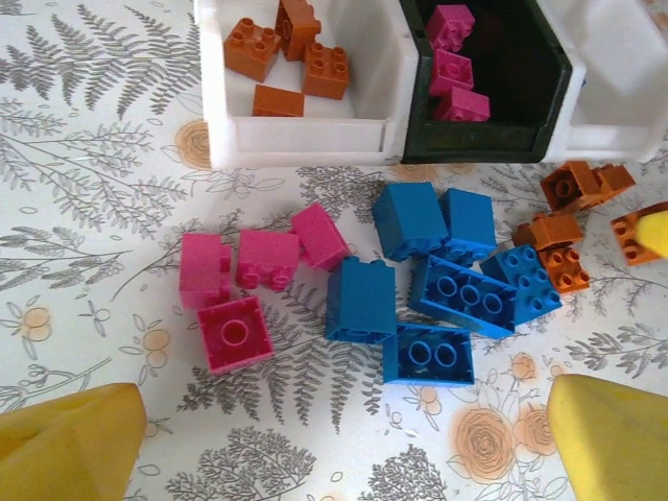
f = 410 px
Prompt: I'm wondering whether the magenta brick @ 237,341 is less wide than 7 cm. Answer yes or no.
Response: yes

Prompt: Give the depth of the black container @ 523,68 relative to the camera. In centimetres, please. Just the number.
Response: 30.3

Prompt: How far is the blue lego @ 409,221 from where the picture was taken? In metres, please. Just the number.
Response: 0.247

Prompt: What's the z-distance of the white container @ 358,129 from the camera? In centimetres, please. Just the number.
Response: 25.0

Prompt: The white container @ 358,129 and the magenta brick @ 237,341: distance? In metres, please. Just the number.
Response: 0.143

